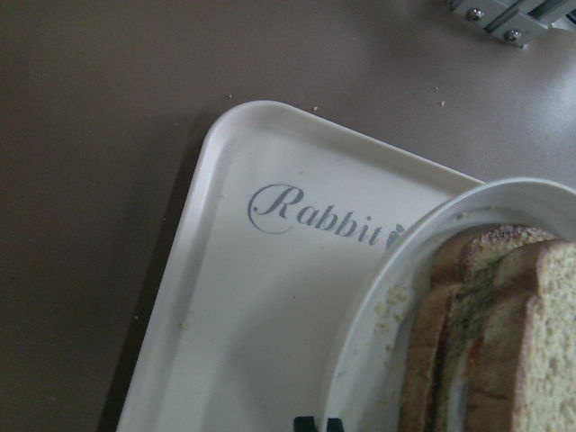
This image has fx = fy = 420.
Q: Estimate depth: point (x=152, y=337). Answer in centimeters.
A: Roughly 17.4cm.
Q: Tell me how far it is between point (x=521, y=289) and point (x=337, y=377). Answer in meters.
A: Roughly 0.077m.
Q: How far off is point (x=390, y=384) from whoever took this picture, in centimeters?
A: Roughly 16.9cm.
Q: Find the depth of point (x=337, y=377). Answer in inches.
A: Roughly 6.3in.
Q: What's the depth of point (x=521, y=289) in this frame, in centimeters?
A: Roughly 15.8cm.
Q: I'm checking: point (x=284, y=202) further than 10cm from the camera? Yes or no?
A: Yes.
